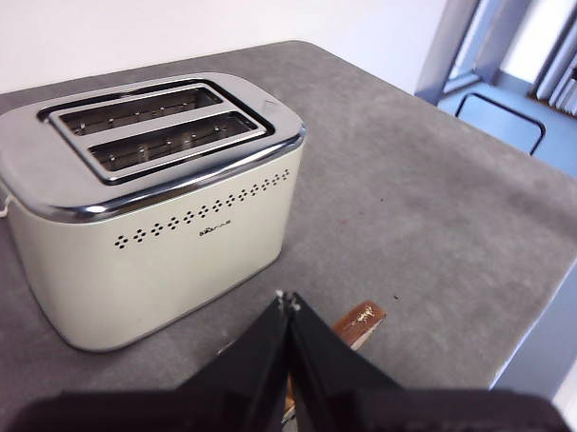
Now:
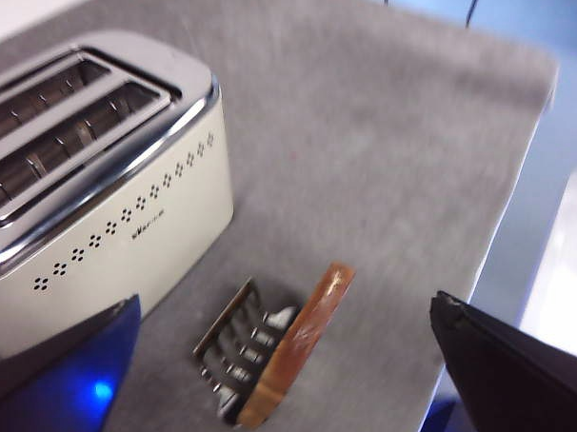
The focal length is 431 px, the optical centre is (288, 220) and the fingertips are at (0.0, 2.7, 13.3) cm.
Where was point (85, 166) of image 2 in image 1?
[184, 161]
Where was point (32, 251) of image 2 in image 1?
[125, 211]
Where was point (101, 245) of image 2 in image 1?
[176, 229]
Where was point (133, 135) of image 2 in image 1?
[228, 150]
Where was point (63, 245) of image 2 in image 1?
[149, 216]
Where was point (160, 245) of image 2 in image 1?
[218, 251]
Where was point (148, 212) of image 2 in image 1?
[219, 216]
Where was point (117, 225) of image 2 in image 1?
[193, 217]
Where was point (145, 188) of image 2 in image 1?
[224, 194]
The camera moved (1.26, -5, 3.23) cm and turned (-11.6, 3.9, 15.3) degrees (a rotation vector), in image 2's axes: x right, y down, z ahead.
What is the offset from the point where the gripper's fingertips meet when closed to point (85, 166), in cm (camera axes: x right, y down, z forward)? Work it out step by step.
Same point in image 1: (184, 161)
Lens distortion: small
With the camera's turn undone = (184, 161) rotated by (11.6, -3.9, -15.3) degrees = (123, 103)
Shift in y = 103 − 166 = -63 px
Pixels from centre = 103 − 220 = -117 px
Depth = (focal length × move down − pixels from centre × move ahead) / shift = (431 × (-5) − (-117) × 3.23) / (-63) = (-2155 − (-377.91)) / (-63) = -1777.09 / (-63) = 28.2 cm
Right of the camera = (x − centre x) × depth / focal length = (85 − 288) × 28.2 / 431 = -13.3 cm
Down from the camera = (y − centre y) × depth / focal length = (166 − 220) × 28.2 / 431 = -3.5 cm
From the fingertips = (right, down, depth) − fingertips = (-13.3, -3.5, 28.2) − (0.0, 2.7, 13.3) = (-13.3, -6.2, 14.9) cm
If I closed now, would that point be between the fingertips? no
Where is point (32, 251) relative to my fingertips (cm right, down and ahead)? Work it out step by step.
Same point in image 1: (125, 211)
Lens distortion: small
With the camera's turn undone = (125, 211) rotated by (11.6, -3.9, -15.3) degrees = (80, 172)
Shift in y = 172 − 251 = -79 px
Pixels from centre = 172 − 220 = -48 px
Depth = (focal length × move down − pixels from centre × move ahead) / shift = (431 × (-5) − (-48) × 3.23) / (-79) = (-2155 − (-155.04)) / (-79) = -1999.96 / (-79) = 25.3 cm
Right of the camera = (x − centre x) × depth / focal length = (32 − 288) × 25.3 / 431 = -15.0 cm
Down from the camera = (y − centre y) × depth / focal length = (251 − 220) × 25.3 / 431 = 1.8 cm
From the fingertips = (right, down, depth) − fingertips = (-15.0, 1.8, 25.3) − (0.0, 2.7, 13.3) = (-15.0, -0.9, 12.0) cm
If I closed now, would that point be between the fingertips? no
